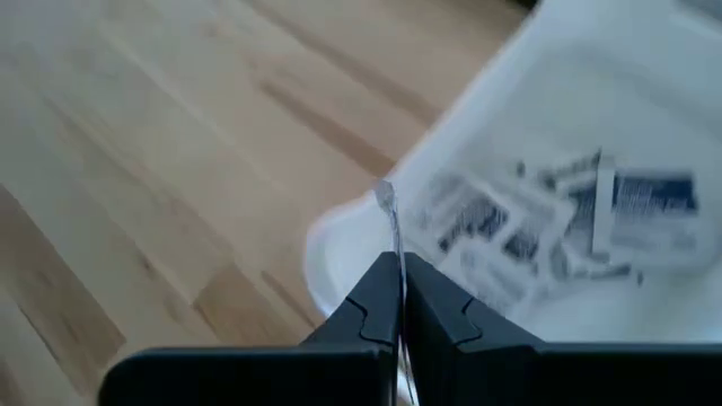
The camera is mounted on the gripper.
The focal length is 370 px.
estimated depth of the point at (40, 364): 24 centimeters
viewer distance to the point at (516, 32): 23 centimeters
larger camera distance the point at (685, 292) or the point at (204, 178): The point at (204, 178)
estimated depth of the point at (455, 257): 19 centimeters
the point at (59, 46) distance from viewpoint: 30 centimeters
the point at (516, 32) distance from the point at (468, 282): 16 centimeters
